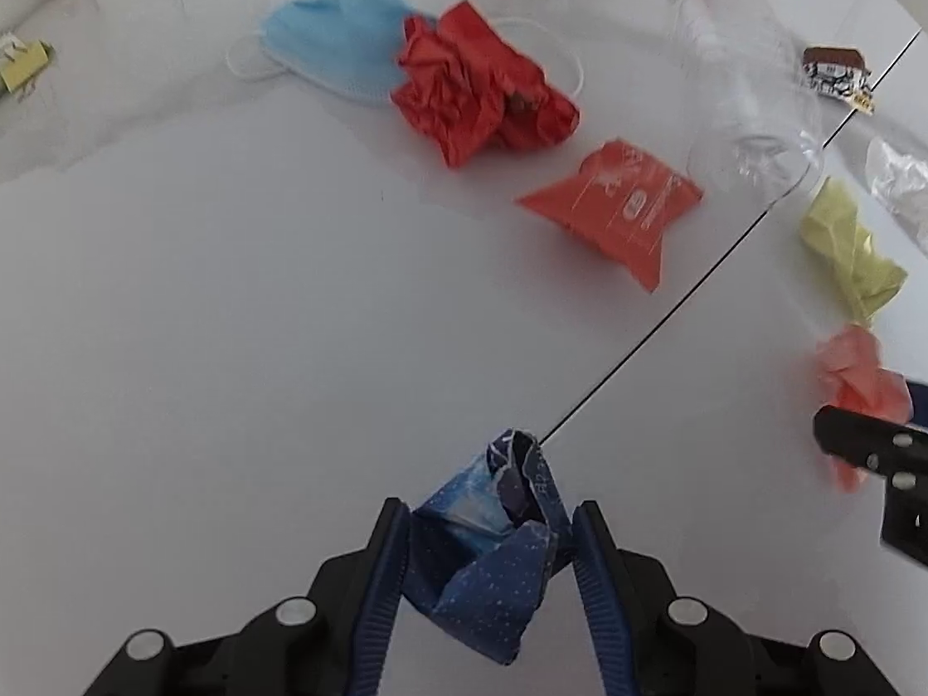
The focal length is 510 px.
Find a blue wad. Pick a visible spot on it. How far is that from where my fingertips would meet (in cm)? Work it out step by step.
Where the fingertips would meet: at (486, 530), depth ≈ 13.1 cm
Blue wad: at (490, 539), depth ≈ 11.4 cm
Ahead = object depth - fingertip depth = 11.4 - 13.1 = -1.7 cm
Right of the fingertips ≈ 0.1 cm
Down from the fingertips ≈ -0.2 cm
Distance = sqrt(ahead^2 + right^2 + down^2) = sqrt((-1.7)^2 + 0.1^2 + (-0.2)^2) = 1.7 cm
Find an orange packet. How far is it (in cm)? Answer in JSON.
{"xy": [624, 195], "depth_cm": 16.6}
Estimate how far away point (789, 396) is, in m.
0.173
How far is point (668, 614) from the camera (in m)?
0.074
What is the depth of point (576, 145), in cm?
20.1
